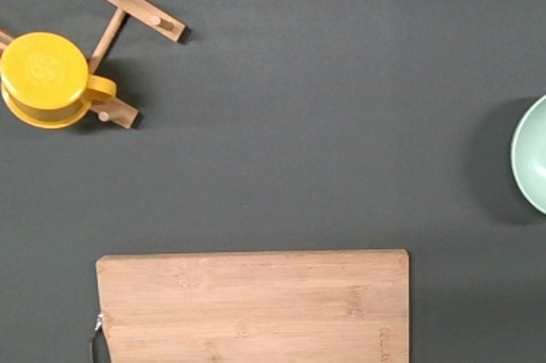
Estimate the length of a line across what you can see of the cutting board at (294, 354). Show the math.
Real size ~ 32.3 cm
Edges: (112, 358), (408, 352)
Size in the image = sqrt((408 - 112)**2 + (358 - 352)**2) = 296 px
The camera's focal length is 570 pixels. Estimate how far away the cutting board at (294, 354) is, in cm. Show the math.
Depth = focal length * real size / size in the image = 570 * 32.3 / 296 = 62.2 cm
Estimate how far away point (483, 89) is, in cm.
58.4
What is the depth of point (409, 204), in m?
0.60
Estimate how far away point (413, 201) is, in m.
0.60
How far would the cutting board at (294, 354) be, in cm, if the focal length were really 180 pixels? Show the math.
Depth = focal length * real size / size in the image = 180 * 32.3 / 296 = 19.6 cm
